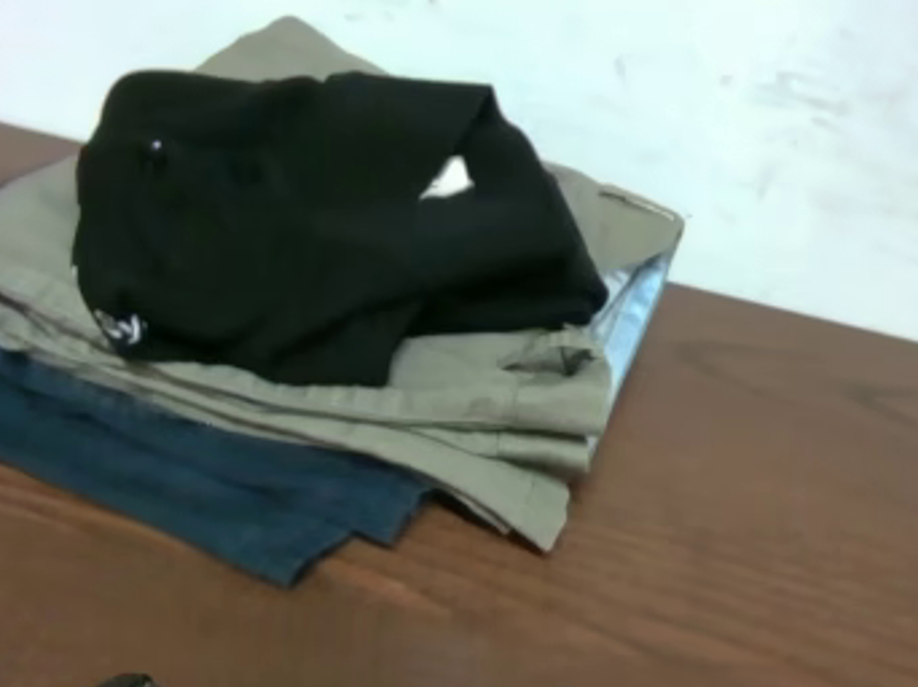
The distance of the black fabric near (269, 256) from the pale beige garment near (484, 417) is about 10 centimetres.
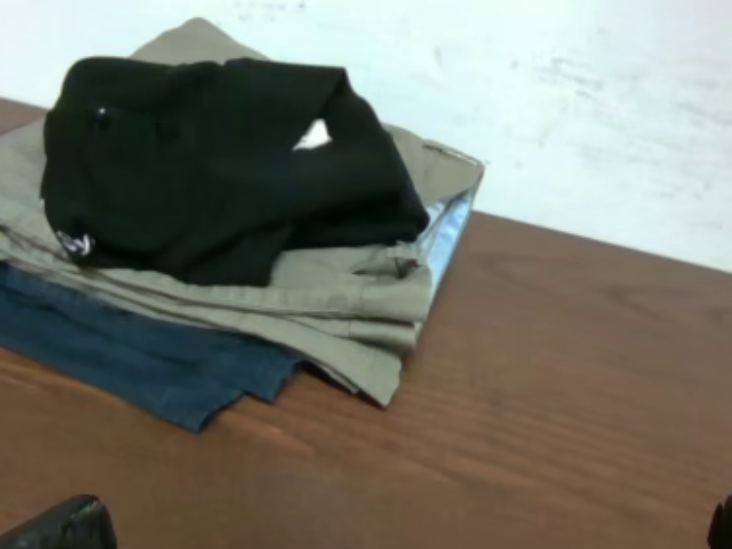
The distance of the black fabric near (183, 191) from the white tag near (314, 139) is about 11 centimetres.
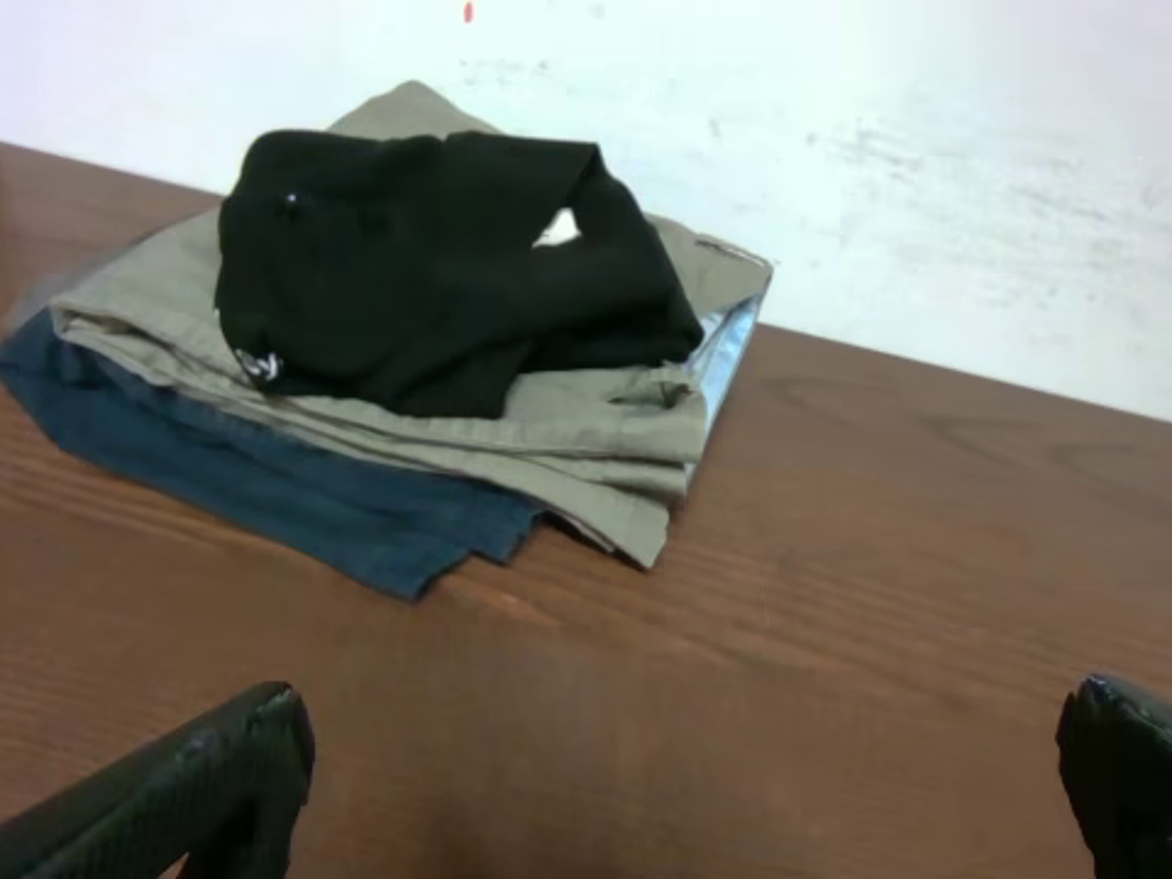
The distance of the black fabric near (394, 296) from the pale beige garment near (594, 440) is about 10 centimetres.
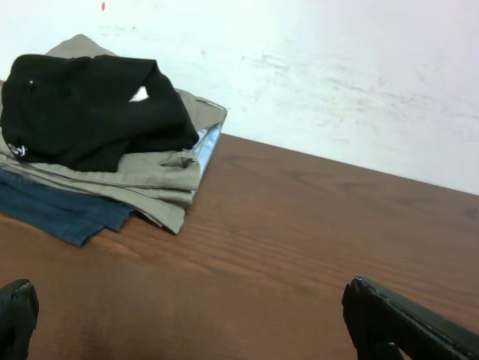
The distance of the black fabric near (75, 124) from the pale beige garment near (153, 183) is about 10 centimetres.
